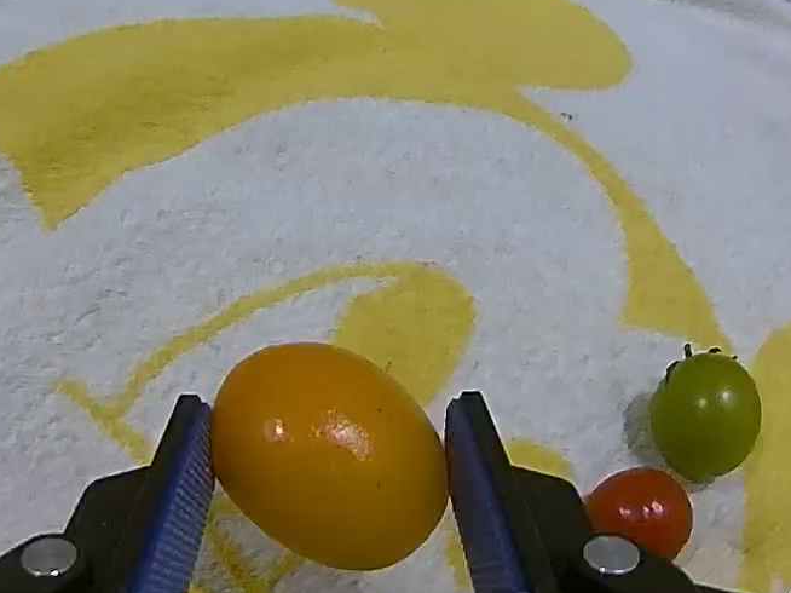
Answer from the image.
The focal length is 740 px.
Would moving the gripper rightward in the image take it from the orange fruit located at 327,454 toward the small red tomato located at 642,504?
yes
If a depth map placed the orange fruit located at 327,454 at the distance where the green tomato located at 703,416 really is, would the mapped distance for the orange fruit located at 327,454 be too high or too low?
too high
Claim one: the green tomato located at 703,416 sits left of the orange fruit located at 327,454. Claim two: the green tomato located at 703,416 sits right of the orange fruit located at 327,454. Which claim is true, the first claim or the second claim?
the second claim
